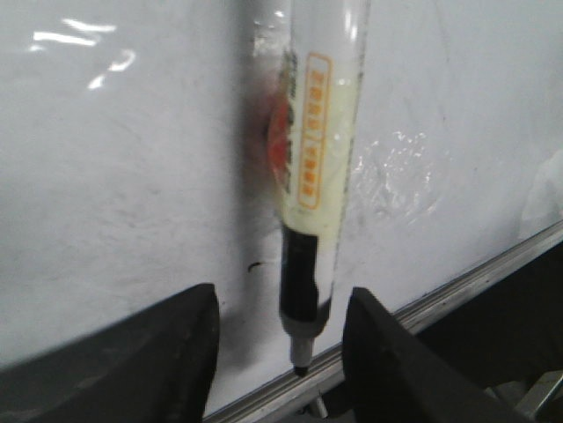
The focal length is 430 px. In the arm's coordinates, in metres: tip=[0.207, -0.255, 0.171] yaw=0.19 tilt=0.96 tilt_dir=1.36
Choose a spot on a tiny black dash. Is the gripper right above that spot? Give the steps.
Tiny black dash: at (255, 264)
Where the gripper would land: (280, 317)
Error right in the picture ≈ 0.001 m
Error up in the picture ≈ 0.019 m
Picture right, in the arm's axes = (cos(yaw), sin(yaw)) = (cos(0.19), sin(0.19)) = (0.982, 0.189)
Picture up, in the arm's axes = (-sin(yaw), cos(yaw)) = (-0.189, 0.982)
Move = error right · picture right + error up · picture up = 0.001 · (0.982, 0.189) + 0.019 · (-0.189, 0.982) = (-0.003, 0.019) m
New position = tip + move = (0.207, -0.255) + (-0.003, 0.019) = (0.204, -0.236) m
Distance to move = √((-0.003)² + 0.019²) = 0.019 m
Lined up (within 0.02 m)? 0.019 < 0.02, so yes
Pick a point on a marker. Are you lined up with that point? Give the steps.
Marker: at (321, 132)
Where the gripper would land: (280, 317)
Error right in the picture ≈ -0.017 m (as if seen from straight overhead; perspective puts the point's pixel right of the landing spot)
Error up in the picture ≈ 0.026 m
Picture right, in the arm's axes = (cos(yaw), sin(yaw)) = (cos(0.19), sin(0.19)) = (0.982, 0.189)
Picture up, in the arm's axes = (-sin(yaw), cos(yaw)) = (-0.189, 0.982)
Move = error right · picture right + error up · picture up = -0.017 · (0.982, 0.189) + 0.026 · (-0.189, 0.982) = (-0.022, 0.022) m
New position = tip + move = (0.207, -0.255) + (-0.022, 0.022) = (0.185, -0.233) m
Distance to move = √((-0.022)² + 0.022²) = 0.031 m
Lined up (within 0.02 m)? 0.031 ≥ 0.02, so no
